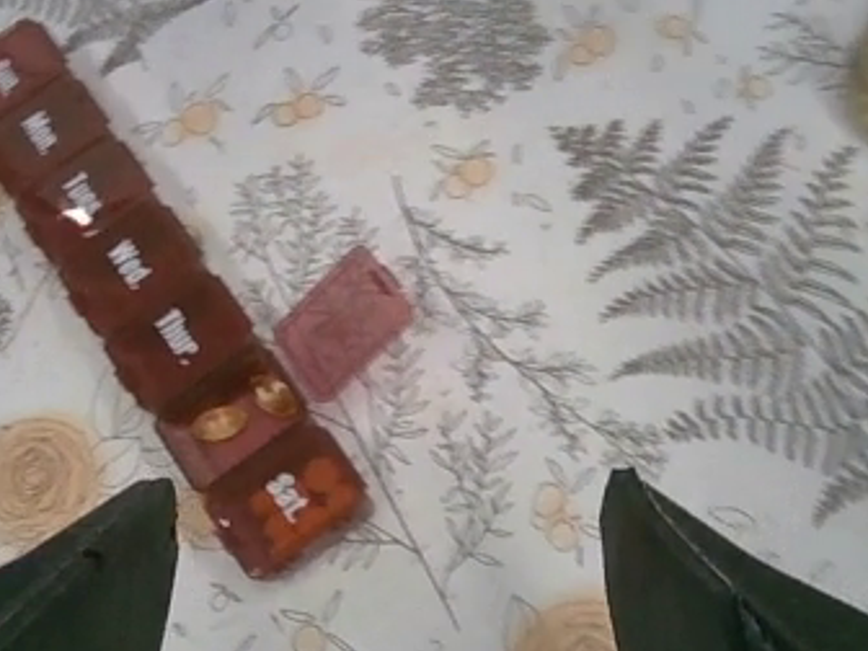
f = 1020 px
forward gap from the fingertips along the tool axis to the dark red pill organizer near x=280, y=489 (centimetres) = 6.8
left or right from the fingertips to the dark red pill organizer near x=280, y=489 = left
